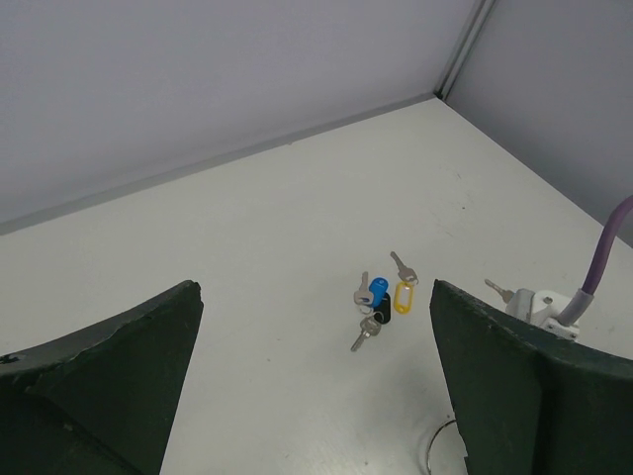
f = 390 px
> Could you tell me how far to the left or right the grey key seen at 363,297 is from the fingers?
a. 5.8 centimetres to the left
b. 5.8 centimetres to the right
b. 5.8 centimetres to the right
> To grab the silver key seen at 370,327, do I steer left or right?
a. left
b. right
b. right
> find the forward offset of the grey key seen at 363,297 from the fingertips along the approach axis
a. 33.6 centimetres
b. 60.7 centimetres
c. 18.6 centimetres
c. 18.6 centimetres
> Project the fingertip-to-silver key seen at 370,327 vector onto the approach axis: how long is it?
a. 14.6 centimetres
b. 35.1 centimetres
c. 54.4 centimetres
d. 22.7 centimetres
a. 14.6 centimetres
